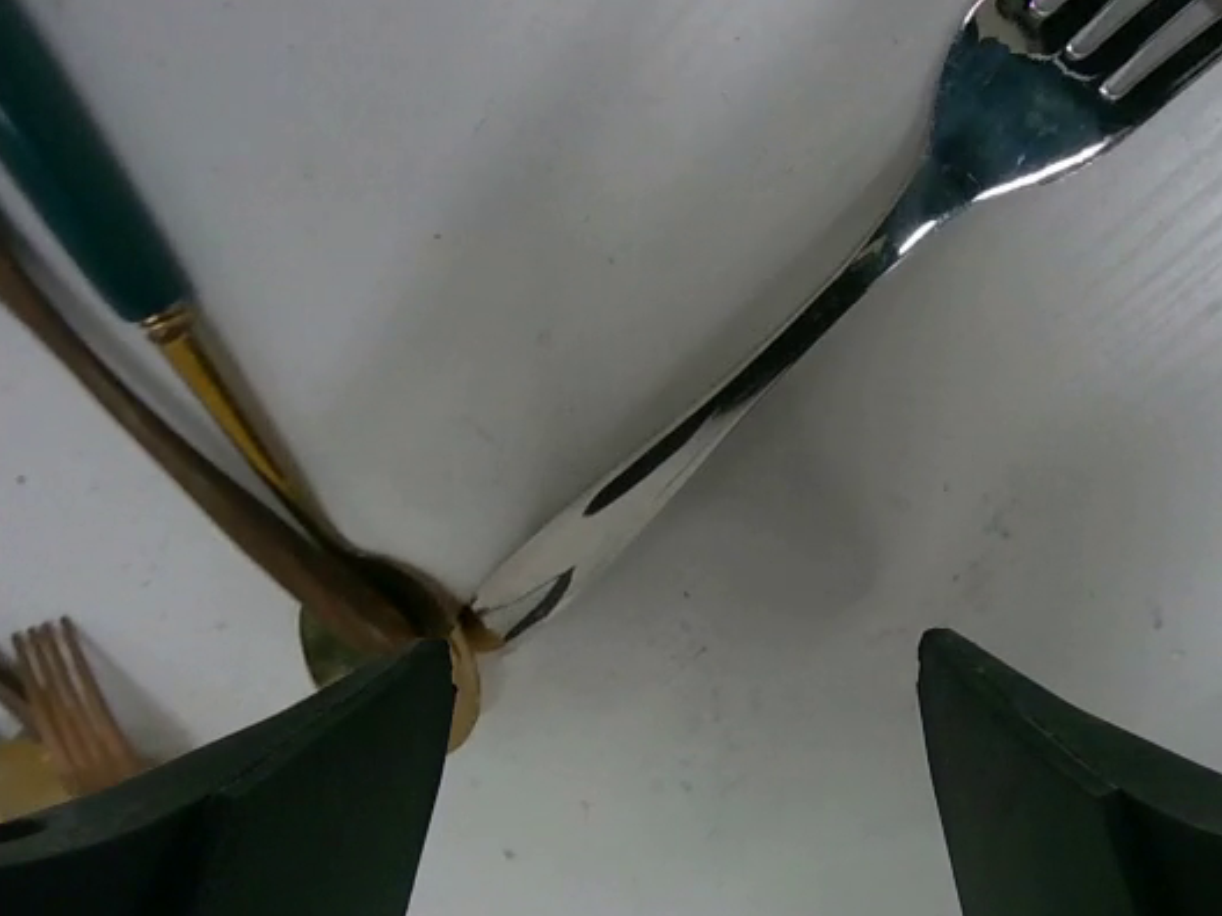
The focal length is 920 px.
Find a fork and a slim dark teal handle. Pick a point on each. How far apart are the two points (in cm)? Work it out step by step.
Fork: pixel (1065, 56), depth ≈ 11.6 cm
Slim dark teal handle: pixel (28, 114), depth ≈ 13.5 cm
Gap across the image ≈ 14.7 cm
Depth gap = 13.5 − 11.6 = 1.9 cm
Straight-line distance = √(gap across the image² + depth gap²) = √(14.7² + 1.9²) = 14.8 cm
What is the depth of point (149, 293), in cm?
14.9
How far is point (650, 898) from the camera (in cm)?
24.0
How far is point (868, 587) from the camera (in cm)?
17.1
